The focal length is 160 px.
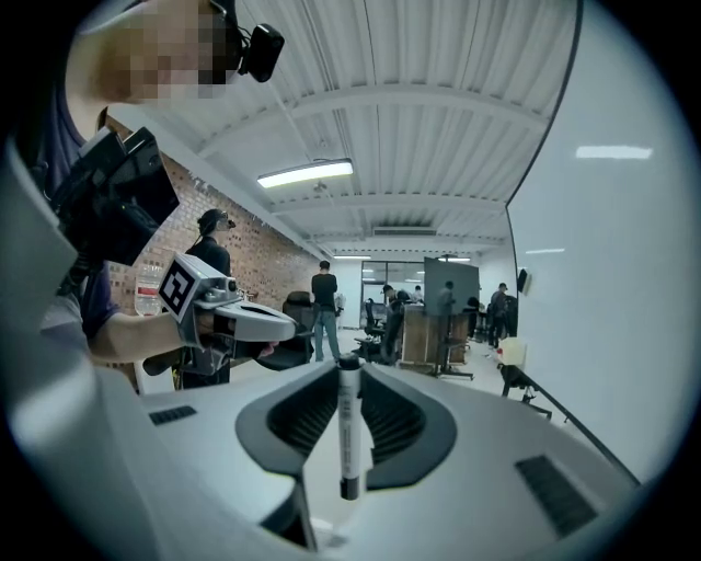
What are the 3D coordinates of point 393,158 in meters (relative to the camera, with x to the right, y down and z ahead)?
(0.585, -1.571, 1.848)

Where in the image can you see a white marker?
(348, 431)

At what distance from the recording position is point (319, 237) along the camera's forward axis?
4.424 meters

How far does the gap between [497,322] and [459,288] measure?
219.3cm

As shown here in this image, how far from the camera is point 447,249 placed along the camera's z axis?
4537 millimetres

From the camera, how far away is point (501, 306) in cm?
286.8

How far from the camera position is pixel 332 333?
110.78 inches

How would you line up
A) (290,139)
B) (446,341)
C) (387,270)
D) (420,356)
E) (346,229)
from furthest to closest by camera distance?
(387,270) → (346,229) → (420,356) → (446,341) → (290,139)

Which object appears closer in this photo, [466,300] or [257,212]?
[466,300]

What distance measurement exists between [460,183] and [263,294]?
3905mm

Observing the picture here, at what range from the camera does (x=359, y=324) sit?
5009 millimetres

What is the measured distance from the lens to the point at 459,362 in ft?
7.303

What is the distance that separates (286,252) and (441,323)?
342.5 centimetres

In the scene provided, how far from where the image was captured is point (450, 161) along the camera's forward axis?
1721 millimetres

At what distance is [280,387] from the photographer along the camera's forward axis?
6.7cm

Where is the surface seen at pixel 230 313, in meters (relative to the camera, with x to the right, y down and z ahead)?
(-0.138, 0.042, 0.167)

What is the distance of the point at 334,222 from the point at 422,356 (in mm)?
3372

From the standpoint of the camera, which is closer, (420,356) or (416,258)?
(420,356)
